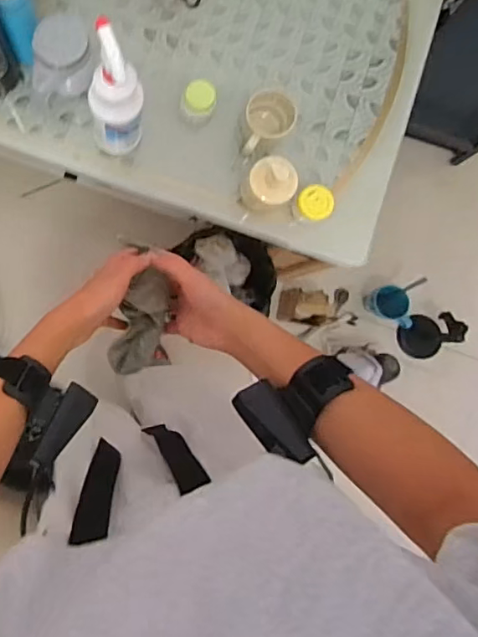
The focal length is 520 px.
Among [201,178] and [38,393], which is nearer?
[38,393]

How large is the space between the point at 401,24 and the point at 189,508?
3.201ft

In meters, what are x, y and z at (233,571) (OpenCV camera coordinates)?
(-0.007, 0.123, 0.290)

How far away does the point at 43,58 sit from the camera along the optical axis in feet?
2.417

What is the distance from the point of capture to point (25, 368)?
39.6 cm

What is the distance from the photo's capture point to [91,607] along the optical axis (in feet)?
0.941

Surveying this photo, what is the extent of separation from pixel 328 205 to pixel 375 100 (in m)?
0.250

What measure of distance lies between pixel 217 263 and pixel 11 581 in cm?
90.6

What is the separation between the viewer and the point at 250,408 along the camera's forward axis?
0.454 m

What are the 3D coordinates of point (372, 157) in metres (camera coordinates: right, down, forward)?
(0.228, -0.299, 0.980)

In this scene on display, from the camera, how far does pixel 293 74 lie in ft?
3.133

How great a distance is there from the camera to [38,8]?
2.723 ft

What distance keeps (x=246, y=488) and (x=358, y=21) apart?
928 millimetres

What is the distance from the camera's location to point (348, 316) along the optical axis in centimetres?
142.2

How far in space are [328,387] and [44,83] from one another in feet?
2.127

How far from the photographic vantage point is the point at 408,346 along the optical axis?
4.618 ft

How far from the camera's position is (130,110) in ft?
2.343

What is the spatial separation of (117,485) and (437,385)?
1153 mm

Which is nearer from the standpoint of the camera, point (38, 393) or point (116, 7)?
point (38, 393)

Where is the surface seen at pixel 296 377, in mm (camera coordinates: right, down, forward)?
(41, 43, 461)
